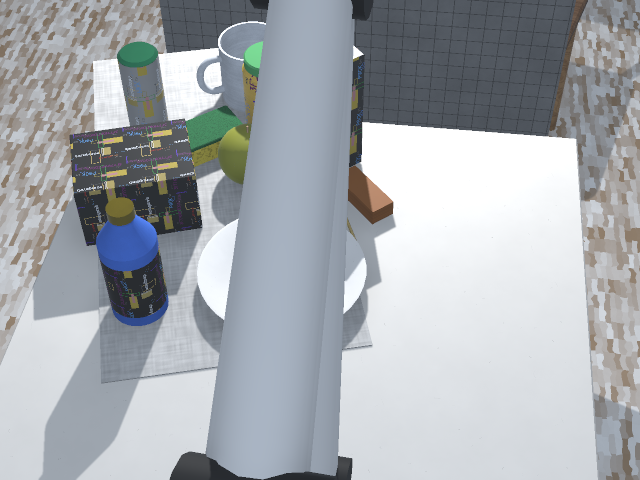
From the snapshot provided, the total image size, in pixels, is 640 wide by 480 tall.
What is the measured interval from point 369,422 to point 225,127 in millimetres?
478

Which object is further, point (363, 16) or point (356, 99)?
point (356, 99)

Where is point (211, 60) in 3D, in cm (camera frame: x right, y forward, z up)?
(-14.9, 138.9, 24.6)

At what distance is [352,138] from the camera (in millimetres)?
1319

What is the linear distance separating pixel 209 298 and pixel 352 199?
9.61 inches

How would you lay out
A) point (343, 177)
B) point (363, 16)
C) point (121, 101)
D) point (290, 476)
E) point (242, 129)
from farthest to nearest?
point (121, 101) > point (242, 129) > point (343, 177) > point (363, 16) > point (290, 476)

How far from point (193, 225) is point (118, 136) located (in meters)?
0.14

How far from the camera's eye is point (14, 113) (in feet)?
9.54

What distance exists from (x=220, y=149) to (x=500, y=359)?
1.458 feet

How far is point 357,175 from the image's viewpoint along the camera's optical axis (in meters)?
1.31

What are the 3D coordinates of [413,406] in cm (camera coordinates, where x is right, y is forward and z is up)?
(10.1, 109.7, -18.0)

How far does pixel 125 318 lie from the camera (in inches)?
45.91

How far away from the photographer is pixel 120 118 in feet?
4.68

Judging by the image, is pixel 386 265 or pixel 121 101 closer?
pixel 386 265

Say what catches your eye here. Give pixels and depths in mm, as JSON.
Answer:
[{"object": "bottle", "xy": [132, 265], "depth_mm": 1098}, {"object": "box", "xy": [136, 175], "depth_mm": 1215}]

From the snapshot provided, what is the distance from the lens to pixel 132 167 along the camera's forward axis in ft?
4.02

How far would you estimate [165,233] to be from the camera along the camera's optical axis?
50.08 inches

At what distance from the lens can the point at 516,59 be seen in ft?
5.57
